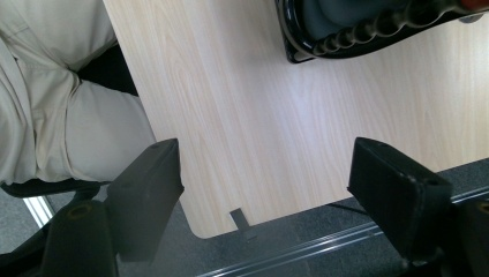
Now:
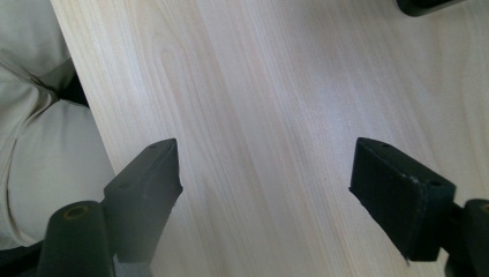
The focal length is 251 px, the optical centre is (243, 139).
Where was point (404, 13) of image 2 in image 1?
[290, 63]
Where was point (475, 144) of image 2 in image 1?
[316, 120]
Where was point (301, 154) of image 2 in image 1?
[245, 123]
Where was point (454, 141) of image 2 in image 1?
[309, 119]
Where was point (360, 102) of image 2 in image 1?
[271, 100]
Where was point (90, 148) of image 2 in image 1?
[117, 116]
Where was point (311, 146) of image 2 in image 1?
[250, 119]
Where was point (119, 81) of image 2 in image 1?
[156, 84]
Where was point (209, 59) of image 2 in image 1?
[203, 76]
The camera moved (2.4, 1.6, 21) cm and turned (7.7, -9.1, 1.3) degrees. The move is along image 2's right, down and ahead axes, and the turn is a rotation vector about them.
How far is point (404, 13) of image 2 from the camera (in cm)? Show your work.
In image 1: (290, 63)
Lens distortion: small
Without the rotation = (290, 63) rotated by (-7.7, 9.1, -1.3) degrees = (329, 95)
Disparity in y = 95 − 13 = 82 px
Pixels from centre = 95 − 139 = -44 px
Depth = (focal length × move down − pixels from centre × move ahead) ÷ disparity = (251 × 1.6 − (-44) × 21) ÷ 82 = (401.6 − (-924)) ÷ 82 = 1325.6 ÷ 82 = 16.2 cm
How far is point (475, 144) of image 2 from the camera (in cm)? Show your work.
In image 1: (316, 120)
Lens distortion: small
Without the rotation = (316, 120) rotated by (-7.7, 9.1, -1.3) degrees = (362, 152)
Disparity in x = 362 − 475 = -113 px
Pixels from centre = 362 − 243 = 119 px
Depth = (focal length × move right − pixels from centre × move ahead) ÷ disparity = (251 × 2.4 − 119 × 21) ÷ (-113) = (602.4 − 2499) ÷ (-113) = -1896.6 ÷ (-113) = 16.8 cm
